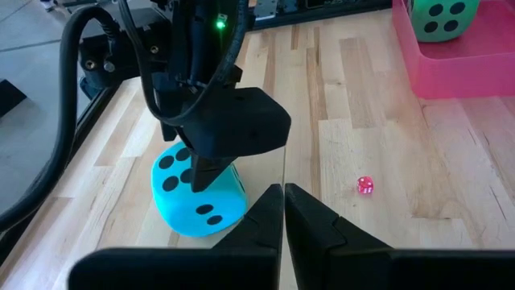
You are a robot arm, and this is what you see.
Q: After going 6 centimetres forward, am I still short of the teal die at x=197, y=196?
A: yes
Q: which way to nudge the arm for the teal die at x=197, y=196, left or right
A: The answer is left.
